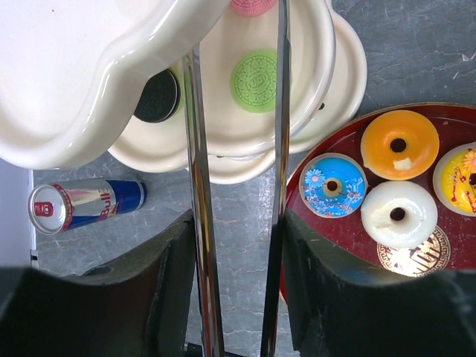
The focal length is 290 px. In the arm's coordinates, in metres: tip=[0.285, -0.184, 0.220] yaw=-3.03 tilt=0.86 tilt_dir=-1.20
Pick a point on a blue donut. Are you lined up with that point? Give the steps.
Blue donut: pixel (332, 187)
Where the gripper would land if lowered straight down: (287, 189)
Offset right in the picture ≈ 0.049 m
Offset up in the picture ≈ 0.004 m
Picture right, in the arm's axes = (cos(yaw), sin(yaw)) = (cos(-3.03), sin(-3.03)) = (-0.994, -0.111)
Picture up, in the arm's axes = (-sin(yaw), cos(yaw)) = (0.111, -0.994)
Move = offset right × picture right + offset up × picture up = 0.049 × (-0.994, -0.111) + 0.004 × (0.111, -0.994) = (-0.048, -0.009) m
New position = tip + move = (0.285, -0.184) + (-0.048, -0.009) = (0.237, -0.193) m
Length of the move = √((-0.048)² + (-0.009)²) = 0.049 m
Lined up (within 0.02 m)? 0.049 ≥ 0.02, so no
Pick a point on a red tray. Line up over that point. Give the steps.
Red tray: pixel (450, 248)
Where the gripper would land if lowered straight down: (287, 189)
Offset right in the picture ≈ 0.166 m
Offset up in the picture ≈ -0.060 m
Picture right, in the arm's axes = (cos(yaw), sin(yaw)) = (cos(-3.03), sin(-3.03)) = (-0.994, -0.111)
Picture up, in the arm's axes = (-sin(yaw), cos(yaw)) = (0.111, -0.994)
Move = offset right × picture right + offset up × picture up = 0.166 × (-0.994, -0.111) + (-0.060) × (0.111, -0.994) = (-0.172, 0.041) m
New position = tip + move = (0.285, -0.184) + (-0.172, 0.041) = (0.113, -0.143) m
Length of the move = √((-0.172)² + 0.041²) = 0.177 m
Lined up before moving (within 0.02 m)? 0.177 ≥ 0.02, so no
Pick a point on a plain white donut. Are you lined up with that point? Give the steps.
Plain white donut: pixel (409, 232)
Where the gripper would land if lowered straight down: (287, 189)
Offset right in the picture ≈ 0.120 m
Offset up in the picture ≈ -0.039 m
Picture right, in the arm's axes = (cos(yaw), sin(yaw)) = (cos(-3.03), sin(-3.03)) = (-0.994, -0.111)
Picture up, in the arm's axes = (-sin(yaw), cos(yaw)) = (0.111, -0.994)
Move = offset right × picture right + offset up × picture up = 0.120 × (-0.994, -0.111) + (-0.039) × (0.111, -0.994) = (-0.124, 0.025) m
New position = tip + move = (0.285, -0.184) + (-0.124, 0.025) = (0.161, -0.159) m
Length of the move = √((-0.124)² + 0.025²) = 0.126 m
Lined up (within 0.02 m)? 0.126 ≥ 0.02, so no
